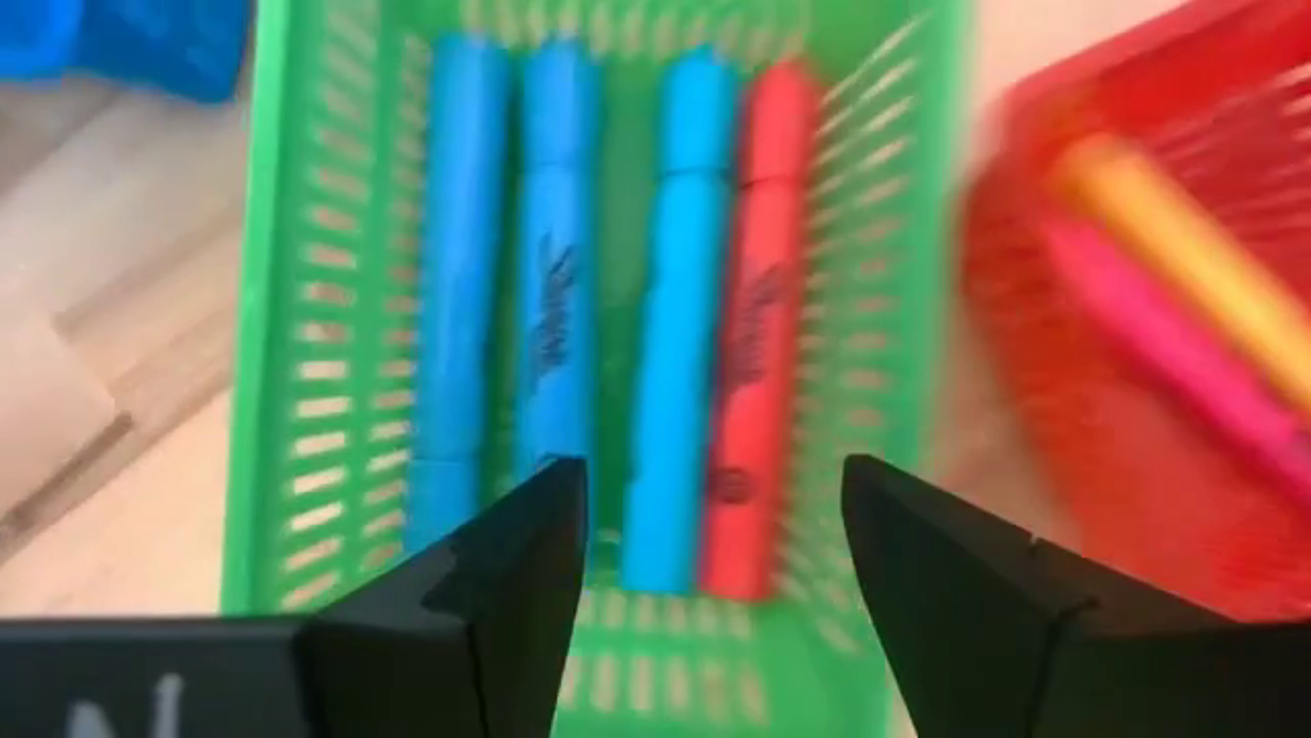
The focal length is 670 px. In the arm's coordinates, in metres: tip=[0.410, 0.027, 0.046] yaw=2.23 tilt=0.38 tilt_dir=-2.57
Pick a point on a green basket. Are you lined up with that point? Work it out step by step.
Green basket: at (689, 665)
Going straight down, the gripper lands at: (701, 465)
Gap right in the picture ≈ -0.003 m
Gap up in the picture ≈ -0.038 m
Picture right, in the arm's axes = (cos(yaw), sin(yaw)) = (cos(2.23), sin(2.23)) = (-0.612, 0.790)
Picture up, in the arm's axes = (-sin(yaw), cos(yaw)) = (-0.790, -0.612)
Move = gap right · picture right + gap up · picture up = -0.003 · (-0.612, 0.790) + (-0.038) · (-0.790, -0.612) = (0.032, 0.021) m
New position = tip + move = (0.410, 0.027) + (0.032, 0.021) = (0.442, 0.048) m
Distance to move = √(0.032² + 0.021²) = 0.038 m
Lined up (within 0.02 m)? 0.038 ≥ 0.02, so no
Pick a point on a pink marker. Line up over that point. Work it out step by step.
Pink marker: at (1127, 300)
Going straight down, the gripper lands at: (701, 465)
Gap right in the picture ≈ 0.095 m
Gap up in the picture ≈ 0.036 m
Picture right, in the arm's axes = (cos(yaw), sin(yaw)) = (cos(2.23), sin(2.23)) = (-0.612, 0.790)
Picture up, in the arm's axes = (-sin(yaw), cos(yaw)) = (-0.790, -0.612)
Move = gap right · picture right + gap up · picture up = 0.095 · (-0.612, 0.790) + 0.036 · (-0.790, -0.612) = (-0.087, 0.053) m
New position = tip + move = (0.410, 0.027) + (-0.087, 0.053) = (0.323, 0.080) m
Distance to move = √((-0.087)² + 0.053²) = 0.102 m
Lined up before the move (within 0.02 m)? 0.102 ≥ 0.02, so no
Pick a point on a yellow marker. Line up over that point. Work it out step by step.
Yellow marker: at (1113, 181)
Going straight down, the gripper lands at: (701, 465)
Gap right in the picture ≈ 0.091 m
Gap up in the picture ≈ 0.062 m
Picture right, in the arm's axes = (cos(yaw), sin(yaw)) = (cos(2.23), sin(2.23)) = (-0.612, 0.790)
Picture up, in the arm's axes = (-sin(yaw), cos(yaw)) = (-0.790, -0.612)
Move = gap right · picture right + gap up · picture up = 0.091 · (-0.612, 0.790) + 0.062 · (-0.790, -0.612) = (-0.105, 0.034) m
New position = tip + move = (0.410, 0.027) + (-0.105, 0.034) = (0.305, 0.061) m
Distance to move = √((-0.105)² + 0.034²) = 0.110 m
Lined up before the move (within 0.02 m)? 0.110 ≥ 0.02, so no
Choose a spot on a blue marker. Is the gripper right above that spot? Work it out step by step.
Blue marker: at (699, 113)
Going straight down, the gripper lands at: (701, 465)
Gap right in the picture ≈ -0.001 m
Gap up in the picture ≈ 0.074 m
Picture right, in the arm's axes = (cos(yaw), sin(yaw)) = (cos(2.23), sin(2.23)) = (-0.612, 0.790)
Picture up, in the arm's axes = (-sin(yaw), cos(yaw)) = (-0.790, -0.612)
Move = gap right · picture right + gap up · picture up = -0.001 · (-0.612, 0.790) + 0.074 · (-0.790, -0.612) = (-0.058, -0.046) m
New position = tip + move = (0.410, 0.027) + (-0.058, -0.046) = (0.352, -0.019) m
Distance to move = √((-0.058)² + (-0.046)²) = 0.074 m
Lined up (within 0.02 m)? 0.074 ≥ 0.02, so no
